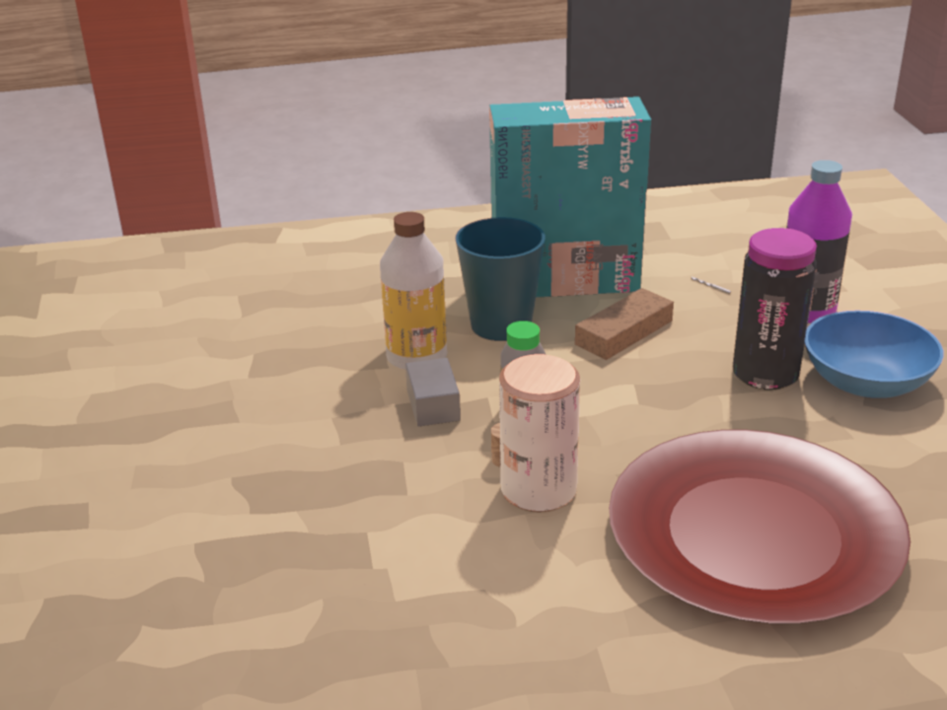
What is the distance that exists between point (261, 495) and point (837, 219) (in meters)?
0.629

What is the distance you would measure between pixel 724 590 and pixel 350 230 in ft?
2.407

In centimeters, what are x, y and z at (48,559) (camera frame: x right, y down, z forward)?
(-34.8, 16.8, 98.2)

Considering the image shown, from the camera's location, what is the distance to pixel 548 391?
37.53 inches

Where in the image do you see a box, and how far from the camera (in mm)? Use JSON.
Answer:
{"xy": [623, 323], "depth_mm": 1224}

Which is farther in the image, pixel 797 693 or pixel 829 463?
pixel 829 463

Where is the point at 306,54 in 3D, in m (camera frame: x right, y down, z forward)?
(-0.629, -1.129, 4.501)

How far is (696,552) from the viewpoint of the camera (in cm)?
96.4

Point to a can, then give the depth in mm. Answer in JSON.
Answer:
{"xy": [539, 432], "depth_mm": 967}

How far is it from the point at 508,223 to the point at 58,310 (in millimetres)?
509

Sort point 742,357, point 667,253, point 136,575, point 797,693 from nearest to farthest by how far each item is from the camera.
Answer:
point 797,693
point 136,575
point 742,357
point 667,253

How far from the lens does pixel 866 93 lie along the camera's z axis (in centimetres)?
411.6

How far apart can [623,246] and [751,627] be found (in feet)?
1.687

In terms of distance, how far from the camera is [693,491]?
1029 millimetres

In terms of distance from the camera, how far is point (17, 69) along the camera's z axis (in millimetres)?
4301

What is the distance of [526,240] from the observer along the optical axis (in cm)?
125.4

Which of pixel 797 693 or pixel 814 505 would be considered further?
pixel 814 505

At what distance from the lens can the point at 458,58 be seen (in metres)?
4.520

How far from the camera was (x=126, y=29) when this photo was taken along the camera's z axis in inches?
94.39
